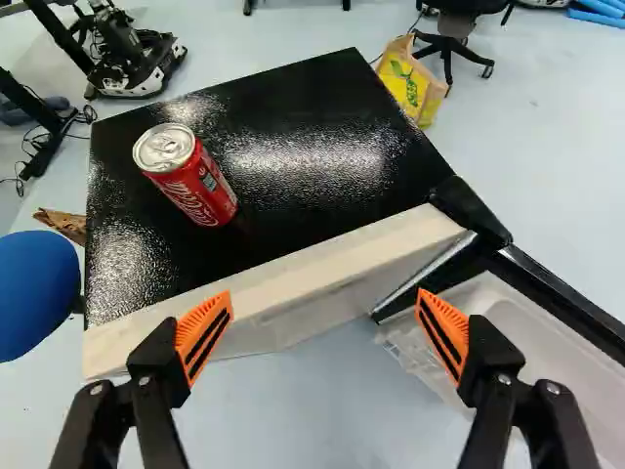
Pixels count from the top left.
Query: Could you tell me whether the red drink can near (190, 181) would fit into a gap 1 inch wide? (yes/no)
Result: No.
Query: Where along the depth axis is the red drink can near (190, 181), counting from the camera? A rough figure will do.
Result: 22 centimeters.
